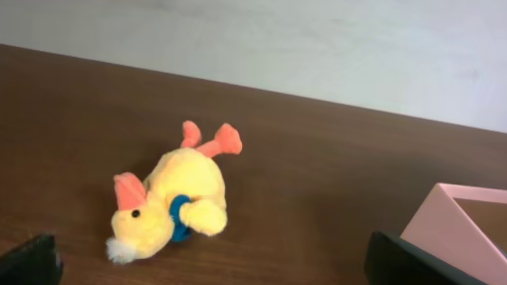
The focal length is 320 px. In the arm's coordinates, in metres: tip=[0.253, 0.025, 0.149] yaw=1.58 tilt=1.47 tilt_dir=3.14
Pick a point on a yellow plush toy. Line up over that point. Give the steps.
Yellow plush toy: pixel (173, 203)
Going straight down, the gripper lands: below the image
Offset right in the image ≈ -0.018 m
Offset up in the image ≈ 0.133 m
Image right, in the arm's axes = (cos(yaw), sin(yaw)) = (cos(1.58), sin(1.58)) = (-0.009, 1.000)
Image up, in the arm's axes = (-sin(yaw), cos(yaw)) = (-1.000, -0.009)
Move = offset right × image right + offset up × image up = -0.018 × (-0.009, 1.000) + 0.133 × (-1.000, -0.009) = (-0.133, -0.019) m
New position = tip + move = (0.253, 0.025) + (-0.133, -0.019) = (0.120, 0.006) m
Distance to move = √((-0.133)² + (-0.019)²) = 0.134 m
Lined up before moving (within 0.02 m)? 0.134 ≥ 0.02, so no
